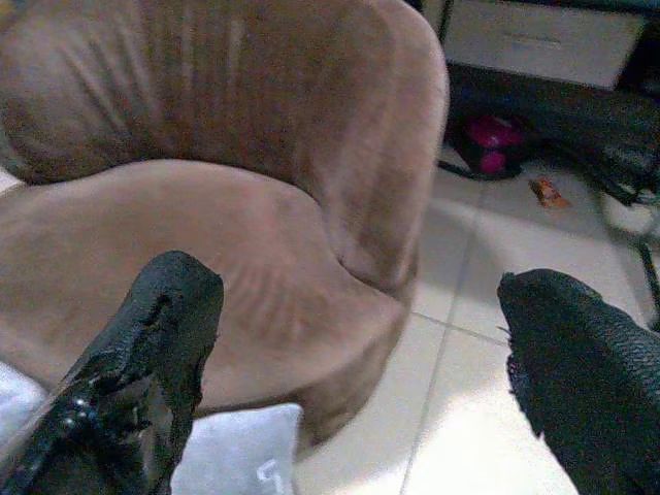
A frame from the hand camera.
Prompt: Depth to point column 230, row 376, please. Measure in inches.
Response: ~18.9 inches.

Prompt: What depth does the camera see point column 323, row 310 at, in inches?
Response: ~22.4 inches.

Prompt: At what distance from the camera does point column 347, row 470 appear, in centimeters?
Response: ~74.8 centimeters.

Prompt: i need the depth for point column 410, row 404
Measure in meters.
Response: ~0.848 meters.

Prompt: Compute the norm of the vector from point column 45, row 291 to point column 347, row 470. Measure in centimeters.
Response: ~56.8 centimeters.

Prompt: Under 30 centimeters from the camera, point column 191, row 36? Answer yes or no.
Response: No.

